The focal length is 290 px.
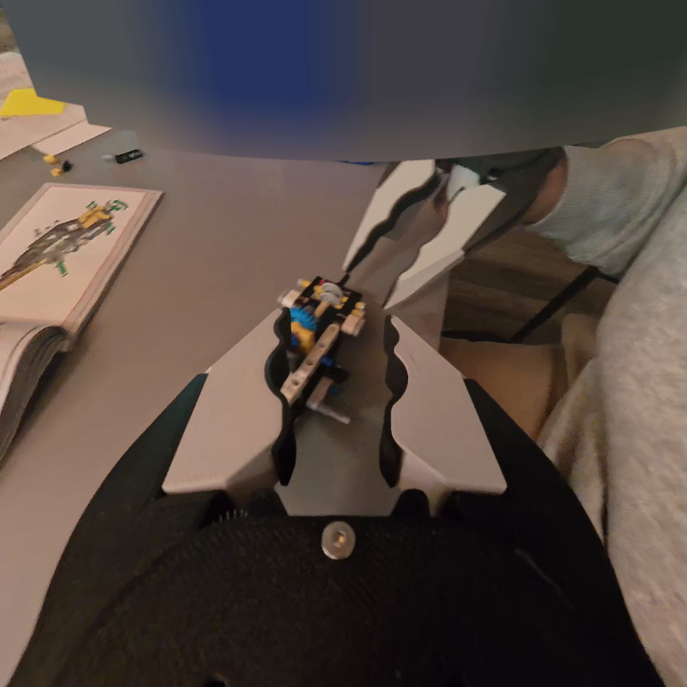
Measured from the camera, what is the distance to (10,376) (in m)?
0.185

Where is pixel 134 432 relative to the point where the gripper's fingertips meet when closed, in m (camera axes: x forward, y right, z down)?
(0.043, -0.142, 0.075)

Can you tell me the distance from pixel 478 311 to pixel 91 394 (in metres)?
1.180

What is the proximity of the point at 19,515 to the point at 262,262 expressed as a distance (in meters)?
0.237

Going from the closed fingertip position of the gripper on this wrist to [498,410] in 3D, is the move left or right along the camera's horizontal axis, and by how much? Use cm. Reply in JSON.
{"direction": "right", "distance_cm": 4.4}

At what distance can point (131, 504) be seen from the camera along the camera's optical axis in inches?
2.31

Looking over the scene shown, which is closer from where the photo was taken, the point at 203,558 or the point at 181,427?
the point at 203,558

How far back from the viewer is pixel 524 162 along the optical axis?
0.568ft

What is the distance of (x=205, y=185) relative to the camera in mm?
326

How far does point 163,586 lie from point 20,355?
0.235m

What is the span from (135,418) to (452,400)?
21.5cm

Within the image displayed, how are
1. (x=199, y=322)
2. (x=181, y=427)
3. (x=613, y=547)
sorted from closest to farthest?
(x=181, y=427)
(x=613, y=547)
(x=199, y=322)

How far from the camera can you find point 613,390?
0.566 feet

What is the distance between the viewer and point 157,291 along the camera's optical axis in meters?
0.254

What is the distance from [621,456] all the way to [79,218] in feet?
1.566

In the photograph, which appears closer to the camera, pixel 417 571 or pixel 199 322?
pixel 417 571

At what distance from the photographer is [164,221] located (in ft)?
0.971

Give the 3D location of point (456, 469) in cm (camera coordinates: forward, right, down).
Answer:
(6.6, 2.6, 2.9)

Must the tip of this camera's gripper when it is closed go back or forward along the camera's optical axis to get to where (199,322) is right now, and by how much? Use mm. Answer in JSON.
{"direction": "forward", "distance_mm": 87}

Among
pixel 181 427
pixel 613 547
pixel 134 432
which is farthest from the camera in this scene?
pixel 134 432

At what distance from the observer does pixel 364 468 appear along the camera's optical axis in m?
0.191

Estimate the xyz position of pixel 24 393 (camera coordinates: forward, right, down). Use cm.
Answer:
(19.4, -21.4, 3.3)

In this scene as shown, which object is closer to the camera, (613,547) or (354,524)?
(354,524)

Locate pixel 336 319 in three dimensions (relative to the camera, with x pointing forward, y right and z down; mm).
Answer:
(205, -5, -17)

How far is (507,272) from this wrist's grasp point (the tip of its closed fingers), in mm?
1329

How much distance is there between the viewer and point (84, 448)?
0.623ft

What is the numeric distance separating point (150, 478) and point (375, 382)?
0.171 m
